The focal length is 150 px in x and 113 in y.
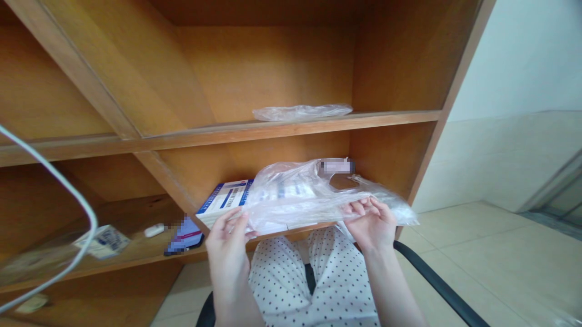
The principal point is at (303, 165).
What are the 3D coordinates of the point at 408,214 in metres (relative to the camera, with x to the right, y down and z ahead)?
(0.280, 0.173, 0.394)

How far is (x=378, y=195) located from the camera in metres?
0.475

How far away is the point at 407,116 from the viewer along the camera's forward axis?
0.275 metres

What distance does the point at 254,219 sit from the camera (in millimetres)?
251

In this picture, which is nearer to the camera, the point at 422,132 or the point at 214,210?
the point at 214,210

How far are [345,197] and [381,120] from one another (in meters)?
0.195

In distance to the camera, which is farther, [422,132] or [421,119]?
[422,132]

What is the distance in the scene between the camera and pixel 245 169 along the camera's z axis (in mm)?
642

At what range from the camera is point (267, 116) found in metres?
0.332

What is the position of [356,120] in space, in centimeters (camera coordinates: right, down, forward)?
(9.3, -10.5, 26.1)

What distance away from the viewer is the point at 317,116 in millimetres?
332

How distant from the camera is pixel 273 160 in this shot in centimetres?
64.2

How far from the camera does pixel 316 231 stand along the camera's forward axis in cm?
60.4

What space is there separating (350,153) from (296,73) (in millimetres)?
461

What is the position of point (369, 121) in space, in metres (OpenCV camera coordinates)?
(0.118, -0.105, 0.265)

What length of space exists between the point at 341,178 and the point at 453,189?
1.174 m

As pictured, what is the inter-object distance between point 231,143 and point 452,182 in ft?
5.064

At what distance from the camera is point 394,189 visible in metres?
0.466

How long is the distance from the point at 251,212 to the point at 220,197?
13.9 centimetres

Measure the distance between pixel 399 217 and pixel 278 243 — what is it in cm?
43.5
